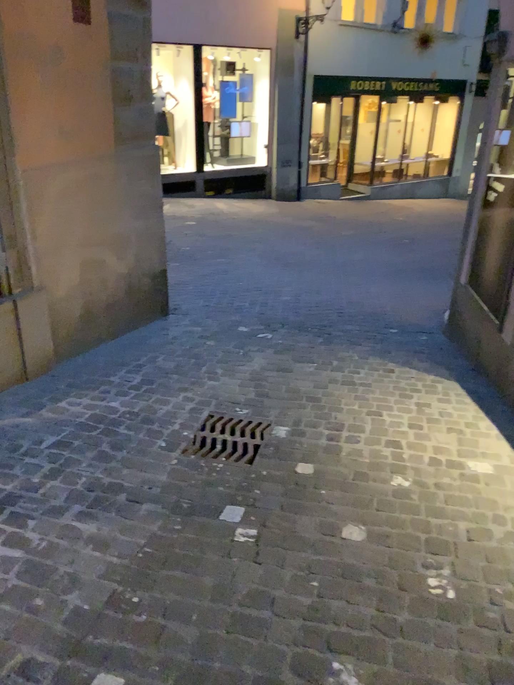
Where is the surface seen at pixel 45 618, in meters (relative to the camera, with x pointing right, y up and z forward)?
(-0.63, -0.85, 1.70)

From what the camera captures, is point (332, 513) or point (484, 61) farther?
point (484, 61)

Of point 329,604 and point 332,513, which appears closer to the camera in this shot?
point 329,604

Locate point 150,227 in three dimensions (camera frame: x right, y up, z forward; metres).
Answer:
(-0.82, 0.83, 4.39)

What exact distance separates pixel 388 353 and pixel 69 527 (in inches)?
107

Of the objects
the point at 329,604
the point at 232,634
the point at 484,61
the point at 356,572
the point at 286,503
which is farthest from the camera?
the point at 484,61

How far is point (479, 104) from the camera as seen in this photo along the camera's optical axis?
4.17 meters

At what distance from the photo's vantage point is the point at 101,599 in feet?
5.89

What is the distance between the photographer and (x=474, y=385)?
12.0 ft

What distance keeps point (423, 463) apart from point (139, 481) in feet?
4.28

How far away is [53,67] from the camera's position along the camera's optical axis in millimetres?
3074

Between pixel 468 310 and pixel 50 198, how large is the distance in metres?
3.04

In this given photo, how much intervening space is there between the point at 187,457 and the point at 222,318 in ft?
7.25

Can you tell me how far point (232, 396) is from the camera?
3.36 m

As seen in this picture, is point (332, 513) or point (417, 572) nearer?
point (417, 572)

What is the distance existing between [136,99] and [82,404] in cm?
218

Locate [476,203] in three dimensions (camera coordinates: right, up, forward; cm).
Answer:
(166, 99, 427)

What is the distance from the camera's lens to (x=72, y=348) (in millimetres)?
3668

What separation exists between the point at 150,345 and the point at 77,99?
1664mm

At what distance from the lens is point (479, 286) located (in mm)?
4145

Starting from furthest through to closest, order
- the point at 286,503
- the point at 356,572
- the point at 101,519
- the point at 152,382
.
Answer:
the point at 152,382
the point at 286,503
the point at 101,519
the point at 356,572

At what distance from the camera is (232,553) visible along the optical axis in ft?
6.66

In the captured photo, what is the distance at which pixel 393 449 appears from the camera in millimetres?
2781
